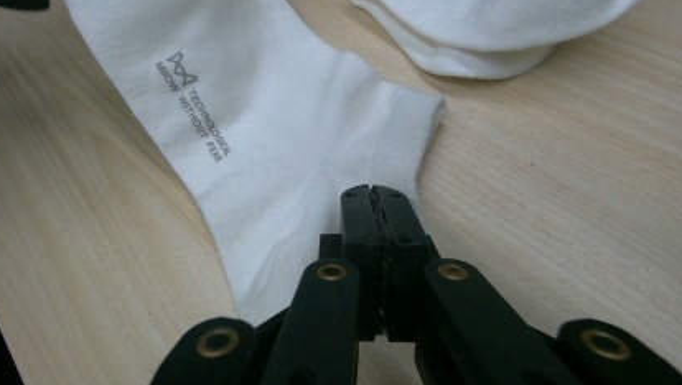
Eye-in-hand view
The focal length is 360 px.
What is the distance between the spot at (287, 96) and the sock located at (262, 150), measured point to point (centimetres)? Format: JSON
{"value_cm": 2.6}
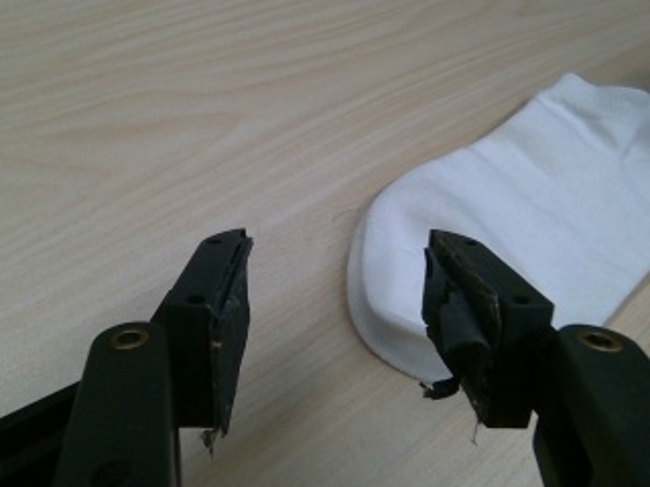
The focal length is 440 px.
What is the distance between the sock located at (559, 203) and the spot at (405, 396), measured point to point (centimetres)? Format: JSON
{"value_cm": 11.0}
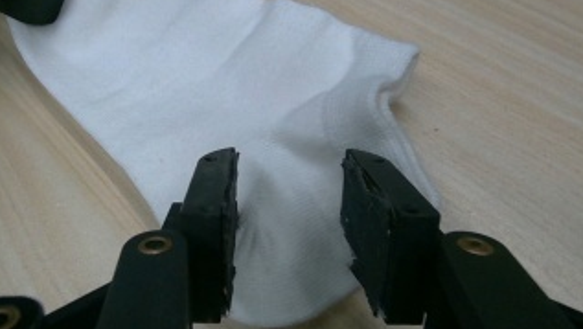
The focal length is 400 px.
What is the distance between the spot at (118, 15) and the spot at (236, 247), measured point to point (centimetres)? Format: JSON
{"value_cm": 11.2}
